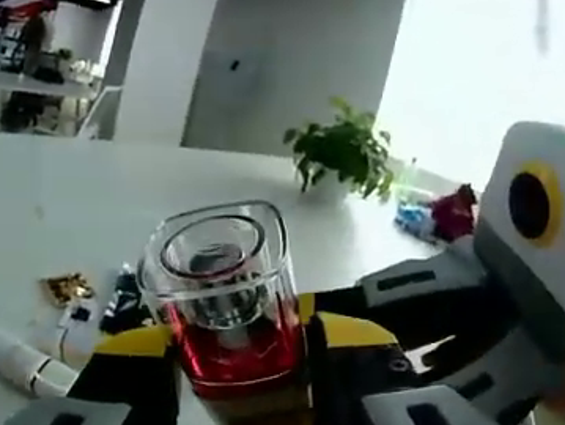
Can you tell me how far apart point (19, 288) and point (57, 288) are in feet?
0.18

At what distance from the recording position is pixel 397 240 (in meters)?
1.00

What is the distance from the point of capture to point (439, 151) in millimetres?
2309

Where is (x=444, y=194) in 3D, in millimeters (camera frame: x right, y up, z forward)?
(1197, 96, 2246)

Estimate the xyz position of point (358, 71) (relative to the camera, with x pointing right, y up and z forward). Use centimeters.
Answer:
(67.4, 117.1, 261.2)

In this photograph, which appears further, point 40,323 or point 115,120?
point 115,120

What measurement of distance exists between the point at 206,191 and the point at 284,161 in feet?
2.68

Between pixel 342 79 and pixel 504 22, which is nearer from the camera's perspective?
pixel 504 22

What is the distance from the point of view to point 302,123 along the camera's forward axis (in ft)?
9.86

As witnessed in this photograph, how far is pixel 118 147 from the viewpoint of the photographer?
1.08m

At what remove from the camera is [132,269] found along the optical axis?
1.540ft

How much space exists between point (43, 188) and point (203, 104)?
11.423ft

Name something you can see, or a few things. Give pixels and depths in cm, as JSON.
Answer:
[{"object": "white tube", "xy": [3, 348], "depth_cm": 22.0}, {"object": "potted plant", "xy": [340, 150], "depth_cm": 105.9}, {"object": "skincare bottle", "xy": [222, 303], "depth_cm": 8.8}]

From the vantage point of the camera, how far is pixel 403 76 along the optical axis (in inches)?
95.12

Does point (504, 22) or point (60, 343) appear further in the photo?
point (504, 22)

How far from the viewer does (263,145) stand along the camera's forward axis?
3.30m

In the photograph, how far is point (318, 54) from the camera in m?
2.83

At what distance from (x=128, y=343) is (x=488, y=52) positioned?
271.9 centimetres
